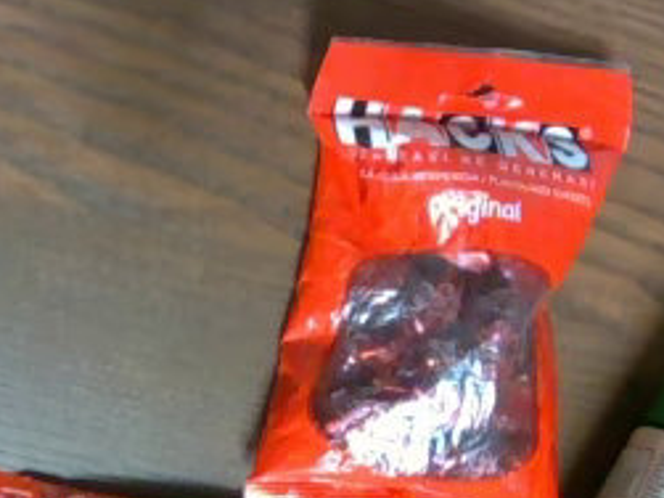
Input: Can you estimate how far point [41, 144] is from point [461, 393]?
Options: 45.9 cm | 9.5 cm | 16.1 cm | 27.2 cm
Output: 16.1 cm
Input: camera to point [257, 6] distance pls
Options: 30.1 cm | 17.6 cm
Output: 30.1 cm
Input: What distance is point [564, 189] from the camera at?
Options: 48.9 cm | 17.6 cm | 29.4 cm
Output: 29.4 cm
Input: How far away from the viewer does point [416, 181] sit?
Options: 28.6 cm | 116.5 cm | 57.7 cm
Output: 28.6 cm
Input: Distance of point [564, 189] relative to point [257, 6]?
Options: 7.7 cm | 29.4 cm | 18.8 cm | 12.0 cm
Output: 12.0 cm
